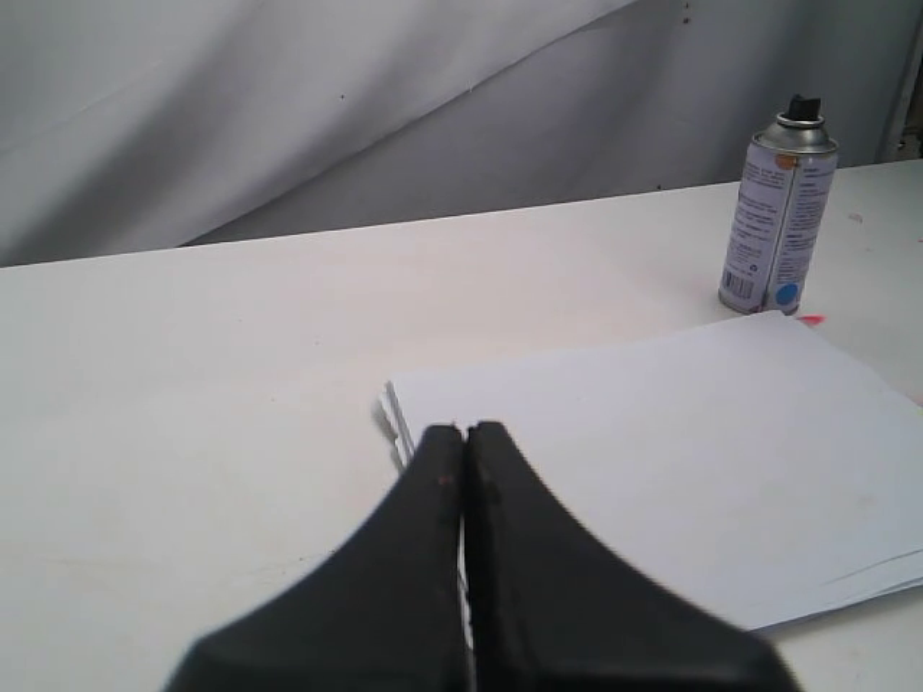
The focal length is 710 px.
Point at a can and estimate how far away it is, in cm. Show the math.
Position in the image: (779, 212)
Edge pixels: (757, 312), (805, 97)
Span in the image = √((805 − 757)² + (312 − 97)²) = 220 px
True span ≈ 16.3 cm
Distance from the camera = focal length × true span ÷ span in the image = 710 × 16.3 ÷ 220 = 52.6 cm
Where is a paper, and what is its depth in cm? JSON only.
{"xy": [678, 449], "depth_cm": 42.0}
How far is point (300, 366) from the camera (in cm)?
50.2
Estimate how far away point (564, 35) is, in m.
1.028
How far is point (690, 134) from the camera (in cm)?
118.8
